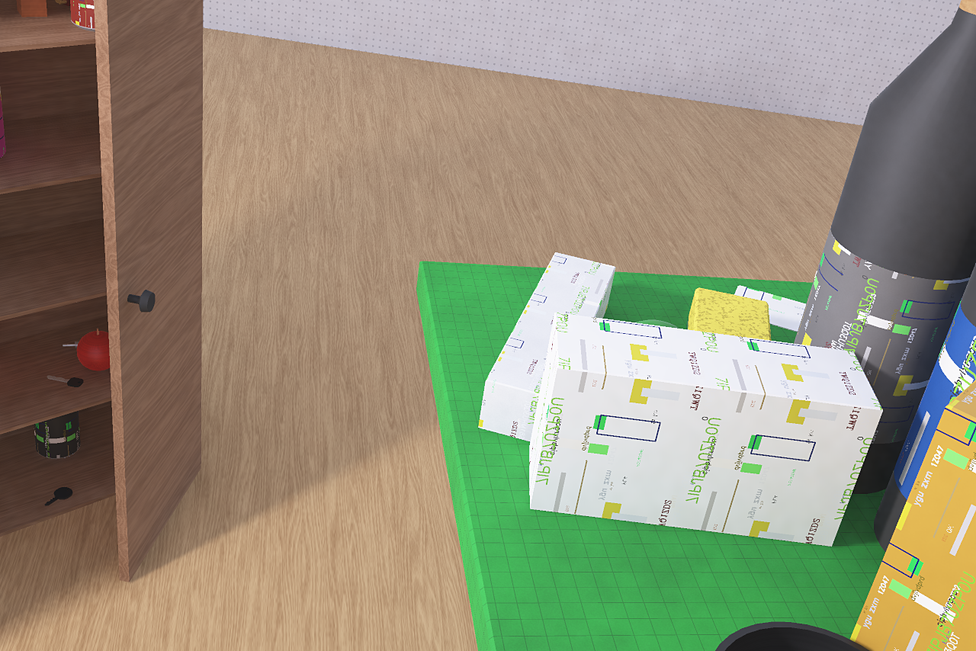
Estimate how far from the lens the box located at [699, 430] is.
Maybe 24.1 inches.
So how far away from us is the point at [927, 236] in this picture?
Close to 24.1 inches.
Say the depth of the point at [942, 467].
The depth is 15.4 inches.
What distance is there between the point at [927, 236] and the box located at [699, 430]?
6.5 inches
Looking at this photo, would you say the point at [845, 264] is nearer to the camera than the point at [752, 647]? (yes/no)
no
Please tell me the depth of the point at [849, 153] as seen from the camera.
Roughly 140.1 inches from the viewpoint.
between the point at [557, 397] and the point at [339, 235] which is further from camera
The point at [339, 235] is more distant.
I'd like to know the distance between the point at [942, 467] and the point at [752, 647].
I get 4.1 inches.
